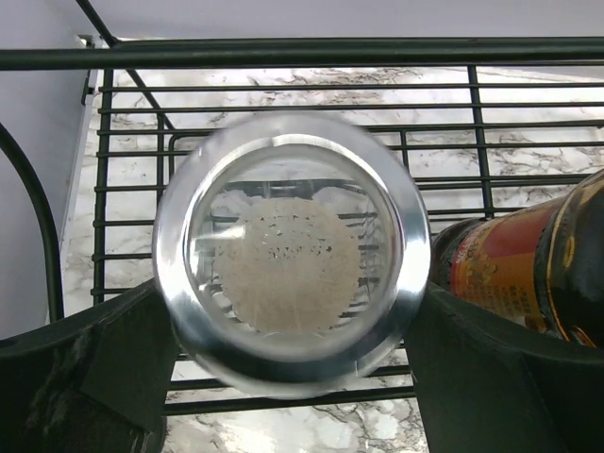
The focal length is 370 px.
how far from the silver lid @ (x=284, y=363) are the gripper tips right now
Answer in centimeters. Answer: about 5 centimeters
